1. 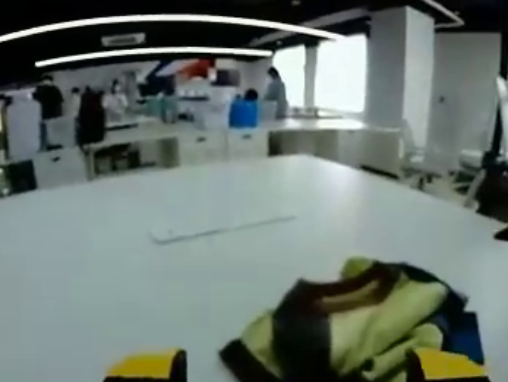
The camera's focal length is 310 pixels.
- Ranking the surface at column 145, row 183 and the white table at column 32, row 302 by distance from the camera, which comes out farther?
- The surface at column 145, row 183
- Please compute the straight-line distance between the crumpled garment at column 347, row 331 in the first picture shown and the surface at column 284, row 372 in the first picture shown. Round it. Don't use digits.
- Seven centimetres
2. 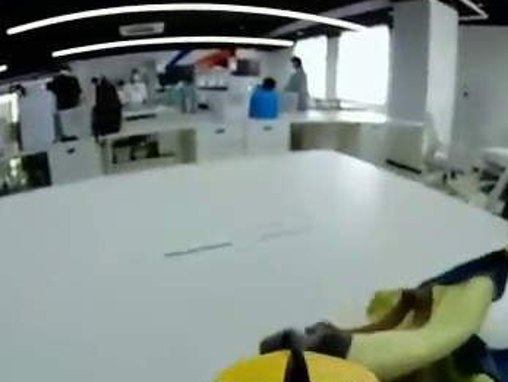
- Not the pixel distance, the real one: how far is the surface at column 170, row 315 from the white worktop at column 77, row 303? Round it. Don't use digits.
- Fifteen centimetres
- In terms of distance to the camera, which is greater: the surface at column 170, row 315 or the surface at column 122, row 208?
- The surface at column 122, row 208
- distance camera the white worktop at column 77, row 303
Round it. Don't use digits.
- Thirty-six centimetres
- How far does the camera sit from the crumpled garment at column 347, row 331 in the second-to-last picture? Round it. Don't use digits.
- Twenty-six centimetres
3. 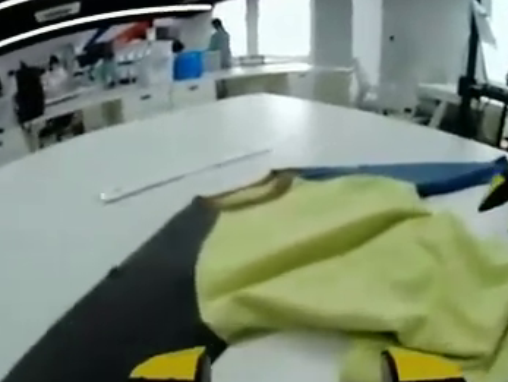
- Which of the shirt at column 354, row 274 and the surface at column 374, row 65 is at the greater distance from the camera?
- The surface at column 374, row 65
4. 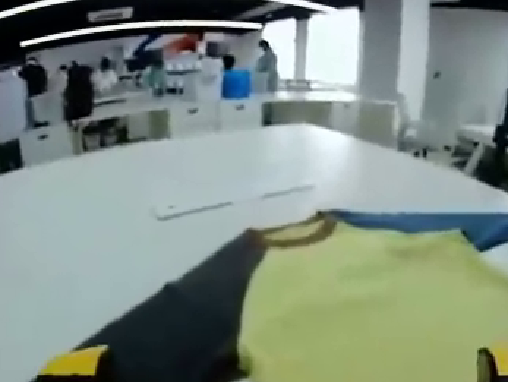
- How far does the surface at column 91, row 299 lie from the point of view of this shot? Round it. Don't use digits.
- Twenty-nine centimetres
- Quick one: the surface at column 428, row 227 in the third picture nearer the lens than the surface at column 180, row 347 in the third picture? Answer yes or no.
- No
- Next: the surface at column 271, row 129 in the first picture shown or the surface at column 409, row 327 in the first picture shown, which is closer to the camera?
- The surface at column 409, row 327 in the first picture shown
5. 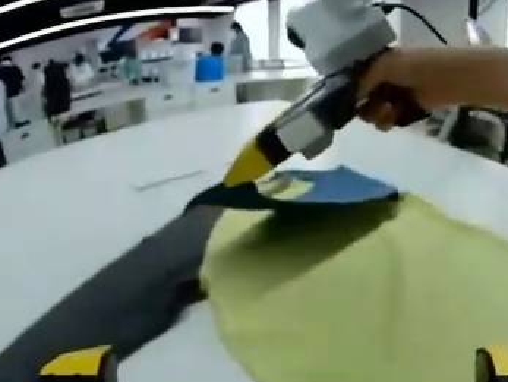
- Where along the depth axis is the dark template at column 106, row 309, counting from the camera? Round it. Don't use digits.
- Twenty-seven centimetres
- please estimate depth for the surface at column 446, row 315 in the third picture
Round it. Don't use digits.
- Seventeen centimetres
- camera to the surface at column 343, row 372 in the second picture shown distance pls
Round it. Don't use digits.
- Nine centimetres
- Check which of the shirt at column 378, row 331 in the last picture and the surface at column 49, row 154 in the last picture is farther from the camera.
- The surface at column 49, row 154 in the last picture
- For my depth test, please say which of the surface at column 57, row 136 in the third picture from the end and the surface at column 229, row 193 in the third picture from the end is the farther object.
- The surface at column 57, row 136 in the third picture from the end
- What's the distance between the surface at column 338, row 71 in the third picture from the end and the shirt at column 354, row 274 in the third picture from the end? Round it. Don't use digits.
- Three hundred thirty-two centimetres
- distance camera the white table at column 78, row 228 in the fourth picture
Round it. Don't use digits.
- Forty-five centimetres
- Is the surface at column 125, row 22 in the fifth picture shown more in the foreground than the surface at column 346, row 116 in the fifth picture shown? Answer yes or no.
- No
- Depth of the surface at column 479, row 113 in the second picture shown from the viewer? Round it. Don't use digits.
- Three hundred forty-two centimetres
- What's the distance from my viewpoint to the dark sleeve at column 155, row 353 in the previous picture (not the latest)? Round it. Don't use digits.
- Twenty-three centimetres
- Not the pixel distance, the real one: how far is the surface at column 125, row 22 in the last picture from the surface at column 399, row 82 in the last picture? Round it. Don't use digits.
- Six hundred fifty-four centimetres
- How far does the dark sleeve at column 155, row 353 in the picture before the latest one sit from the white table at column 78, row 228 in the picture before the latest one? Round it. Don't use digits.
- Thirty-one centimetres
